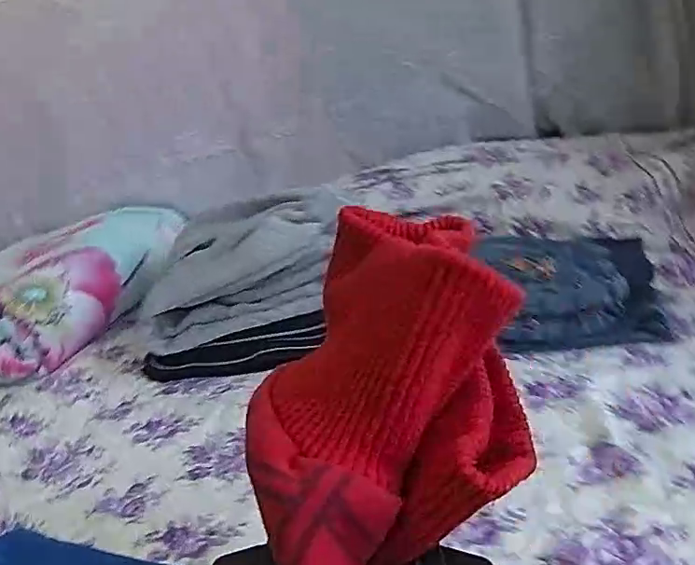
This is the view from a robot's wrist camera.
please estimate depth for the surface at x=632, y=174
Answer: 70.3 cm
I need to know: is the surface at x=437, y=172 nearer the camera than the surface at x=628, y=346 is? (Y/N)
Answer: N
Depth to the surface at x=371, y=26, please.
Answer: 82.0 cm
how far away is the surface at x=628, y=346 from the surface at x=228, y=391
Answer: 36.4 cm
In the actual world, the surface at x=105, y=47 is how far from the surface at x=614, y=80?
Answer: 83.5 cm
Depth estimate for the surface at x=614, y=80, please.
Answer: 77.4 cm
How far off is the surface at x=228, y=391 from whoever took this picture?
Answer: 50.9 cm
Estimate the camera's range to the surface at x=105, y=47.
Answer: 89.2 cm
